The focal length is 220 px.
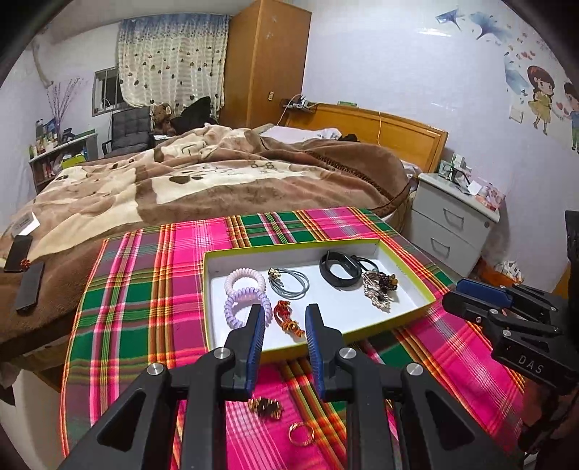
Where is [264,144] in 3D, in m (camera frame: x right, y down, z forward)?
(-0.147, -0.704, 1.321)

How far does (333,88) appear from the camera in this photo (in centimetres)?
146.6

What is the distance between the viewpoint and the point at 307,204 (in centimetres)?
64.6

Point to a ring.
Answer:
(301, 433)

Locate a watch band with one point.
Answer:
(338, 269)

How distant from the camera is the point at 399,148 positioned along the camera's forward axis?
1.140 meters

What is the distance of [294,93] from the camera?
1.754m

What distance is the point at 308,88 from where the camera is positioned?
1684 millimetres

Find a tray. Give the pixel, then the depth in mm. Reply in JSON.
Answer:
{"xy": [416, 278], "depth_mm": 281}

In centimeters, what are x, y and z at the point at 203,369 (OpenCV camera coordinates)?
(-3.0, 4.1, 6.7)

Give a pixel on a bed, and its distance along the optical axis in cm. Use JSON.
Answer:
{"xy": [217, 181], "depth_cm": 71.1}

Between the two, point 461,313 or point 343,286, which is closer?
point 461,313

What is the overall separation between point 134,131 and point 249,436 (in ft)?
8.377

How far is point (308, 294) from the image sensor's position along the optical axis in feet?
0.912

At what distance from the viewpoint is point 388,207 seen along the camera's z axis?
781mm

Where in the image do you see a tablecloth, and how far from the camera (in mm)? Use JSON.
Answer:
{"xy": [145, 289], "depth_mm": 249}

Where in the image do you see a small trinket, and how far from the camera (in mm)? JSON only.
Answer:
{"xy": [266, 407], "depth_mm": 153}

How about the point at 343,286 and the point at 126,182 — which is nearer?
the point at 343,286

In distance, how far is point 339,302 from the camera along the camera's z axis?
0.892ft

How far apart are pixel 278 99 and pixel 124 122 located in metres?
1.600

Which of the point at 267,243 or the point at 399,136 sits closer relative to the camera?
the point at 267,243

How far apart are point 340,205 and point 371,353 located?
1.749 ft

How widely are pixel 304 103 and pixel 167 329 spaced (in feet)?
6.656
